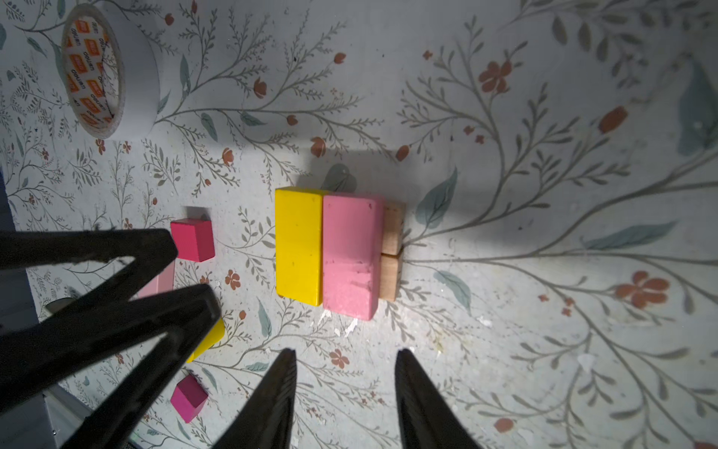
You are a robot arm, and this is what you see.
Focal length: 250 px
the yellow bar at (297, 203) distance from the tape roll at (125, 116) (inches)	7
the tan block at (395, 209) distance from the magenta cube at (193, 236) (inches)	6
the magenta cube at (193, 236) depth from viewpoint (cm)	20
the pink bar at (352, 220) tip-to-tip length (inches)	2
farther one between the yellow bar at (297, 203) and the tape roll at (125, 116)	tape roll
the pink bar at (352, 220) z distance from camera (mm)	123
